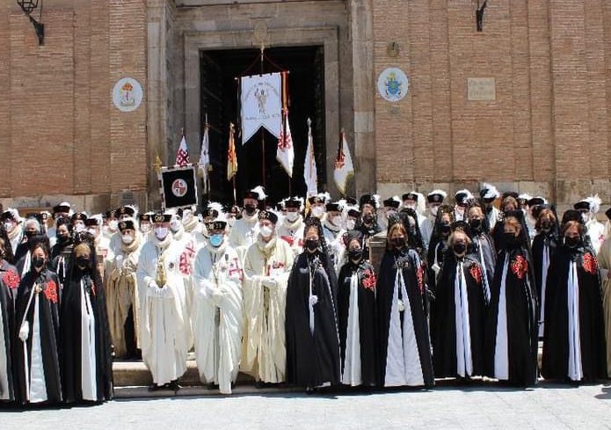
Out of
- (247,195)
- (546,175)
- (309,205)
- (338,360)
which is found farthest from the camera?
(546,175)

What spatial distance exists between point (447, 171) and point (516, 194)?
3.58 meters

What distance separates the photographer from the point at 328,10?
57.6 ft

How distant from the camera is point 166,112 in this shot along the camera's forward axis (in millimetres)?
16845

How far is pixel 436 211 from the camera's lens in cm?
1277

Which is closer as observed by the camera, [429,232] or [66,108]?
[429,232]

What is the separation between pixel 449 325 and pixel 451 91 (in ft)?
24.8

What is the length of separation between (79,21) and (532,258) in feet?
34.2

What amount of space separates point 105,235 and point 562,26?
365 inches

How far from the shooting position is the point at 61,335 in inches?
377

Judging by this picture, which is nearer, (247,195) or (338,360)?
(338,360)

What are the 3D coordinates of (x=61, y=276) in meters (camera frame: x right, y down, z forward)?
(-2.77, 0.70, 10.21)

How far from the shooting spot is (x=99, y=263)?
11653 mm

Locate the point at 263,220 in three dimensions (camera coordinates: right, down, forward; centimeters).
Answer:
(-48, 6, 1027)

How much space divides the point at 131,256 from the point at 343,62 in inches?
293

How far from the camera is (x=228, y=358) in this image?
387 inches

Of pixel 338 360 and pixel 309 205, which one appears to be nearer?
pixel 338 360

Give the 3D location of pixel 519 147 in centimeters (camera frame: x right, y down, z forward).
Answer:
(394, -125, 1651)

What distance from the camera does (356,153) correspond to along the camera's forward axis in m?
16.5

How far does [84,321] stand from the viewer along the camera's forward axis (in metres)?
9.54

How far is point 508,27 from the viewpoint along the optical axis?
16.6m

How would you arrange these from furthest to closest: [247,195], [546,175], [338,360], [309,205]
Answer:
[546,175] > [309,205] > [247,195] > [338,360]

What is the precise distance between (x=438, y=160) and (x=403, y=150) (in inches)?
27.5
